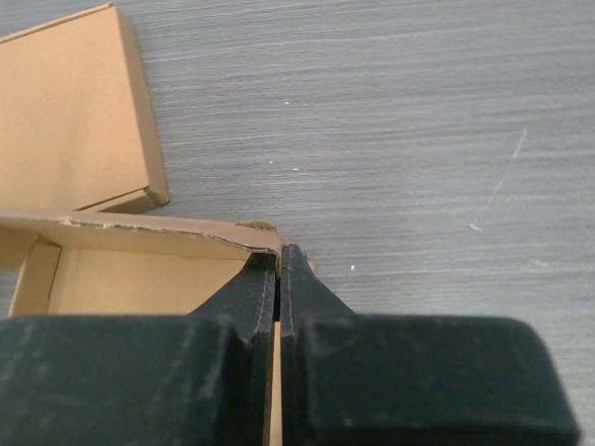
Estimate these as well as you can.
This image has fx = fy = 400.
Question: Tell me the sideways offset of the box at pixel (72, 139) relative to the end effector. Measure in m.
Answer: left 0.171 m

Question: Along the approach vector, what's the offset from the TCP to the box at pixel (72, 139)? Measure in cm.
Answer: 16.2 cm

